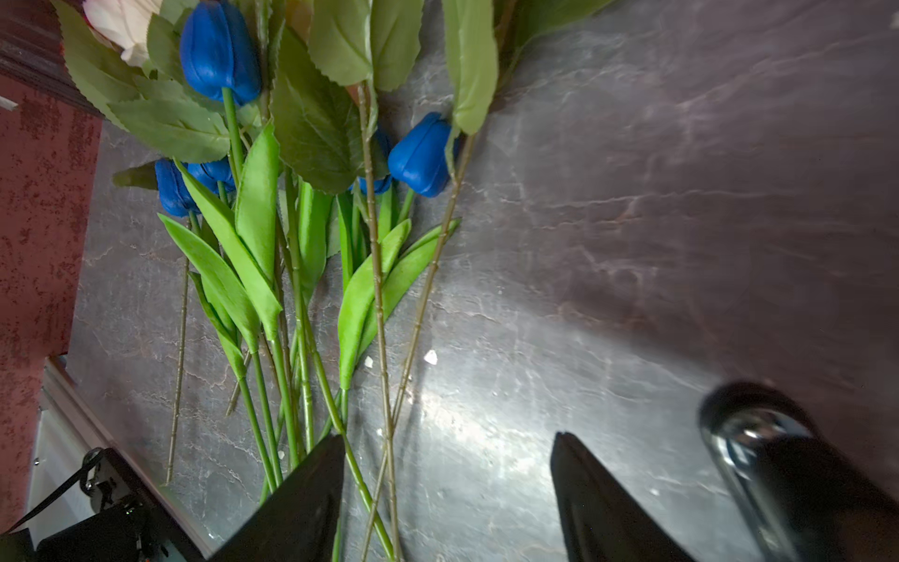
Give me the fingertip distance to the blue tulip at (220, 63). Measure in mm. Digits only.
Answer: 186
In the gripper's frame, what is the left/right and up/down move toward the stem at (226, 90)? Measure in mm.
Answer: left by 109 and up by 94
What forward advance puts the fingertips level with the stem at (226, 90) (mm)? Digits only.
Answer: 114
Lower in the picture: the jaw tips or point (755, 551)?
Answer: point (755, 551)
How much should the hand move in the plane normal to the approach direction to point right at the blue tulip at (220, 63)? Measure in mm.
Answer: left by 107 and up by 105
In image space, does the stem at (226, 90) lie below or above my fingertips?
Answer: above
